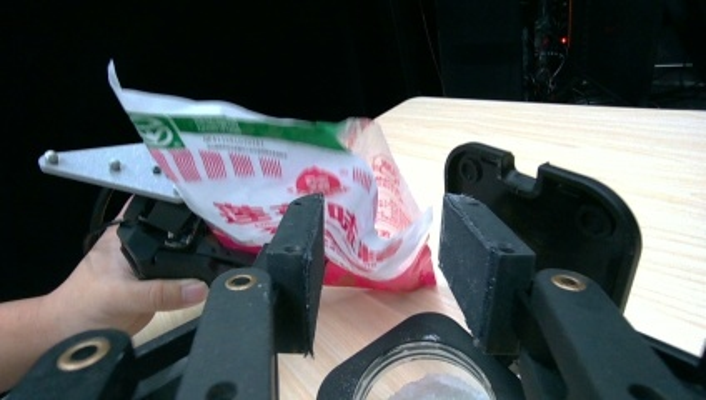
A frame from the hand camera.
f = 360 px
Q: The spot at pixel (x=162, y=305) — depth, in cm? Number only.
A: 22.9
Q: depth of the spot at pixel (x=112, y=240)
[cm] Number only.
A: 24.7
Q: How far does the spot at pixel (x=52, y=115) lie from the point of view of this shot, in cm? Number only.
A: 83.3
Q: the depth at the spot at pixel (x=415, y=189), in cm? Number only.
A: 42.4
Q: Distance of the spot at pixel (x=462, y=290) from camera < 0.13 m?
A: Yes
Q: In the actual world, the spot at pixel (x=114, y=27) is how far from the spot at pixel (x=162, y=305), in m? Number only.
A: 0.936
